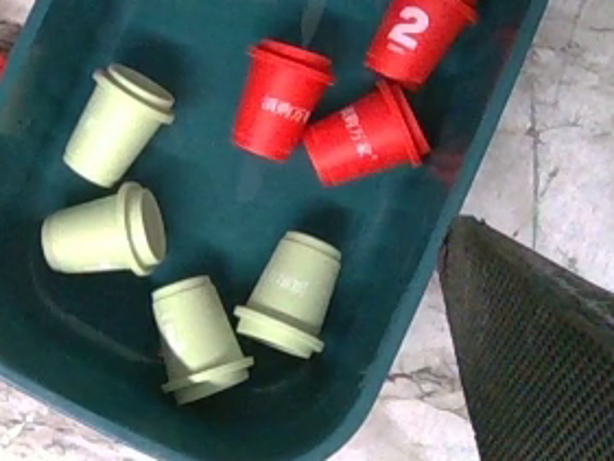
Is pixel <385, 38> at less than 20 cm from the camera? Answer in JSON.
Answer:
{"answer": false}
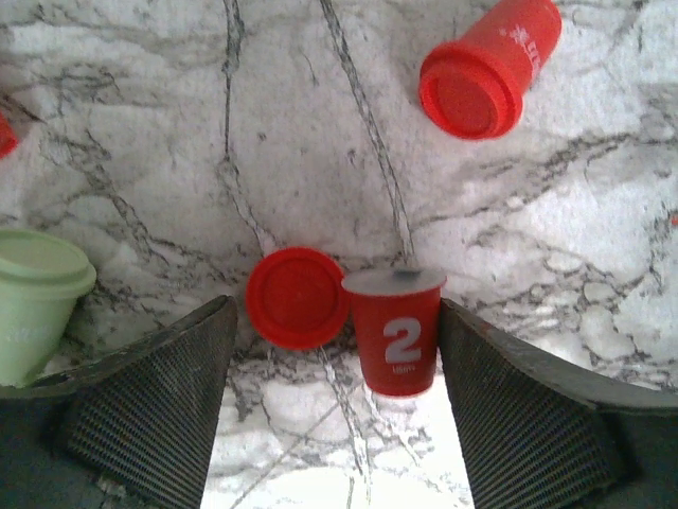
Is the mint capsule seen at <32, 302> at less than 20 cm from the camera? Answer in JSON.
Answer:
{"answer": true}
